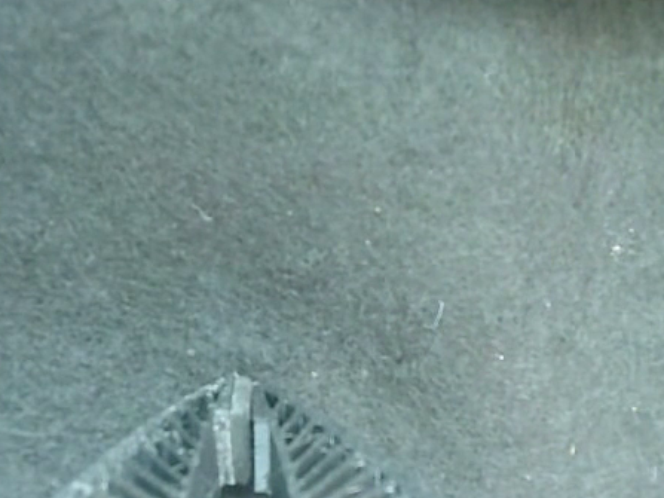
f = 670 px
Camera-to-point (342, 118) range?
1. 8 cm 2. 12 cm 3. 17 cm
2
Say the depth of the bare black table cover near (409, 155).
1. 8 cm 2. 12 cm
2
Looking at this photo, what's the depth of point (17, 204)?
1. 12 cm 2. 8 cm
1
